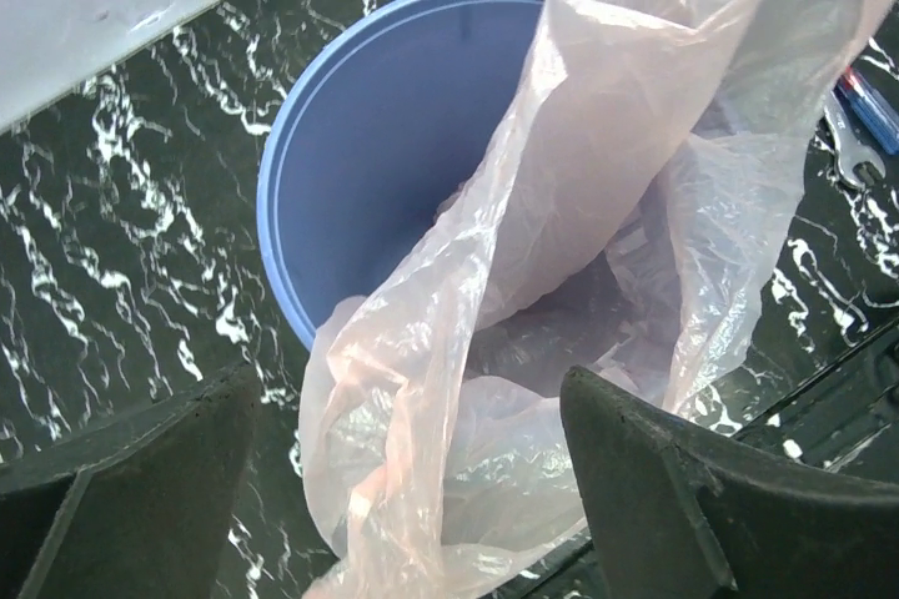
Q1. State whether the trash bag near (641, 167) appears left or right of the gripper.
A1. right

Q2. How far are the tips of the gripper jaws from the trash bin near (397, 100) in mm?
A2. 241 mm

Q3. tcp to the trash bag near (641, 167) along the approach axis, how far
Use mm.
A3. 133 mm

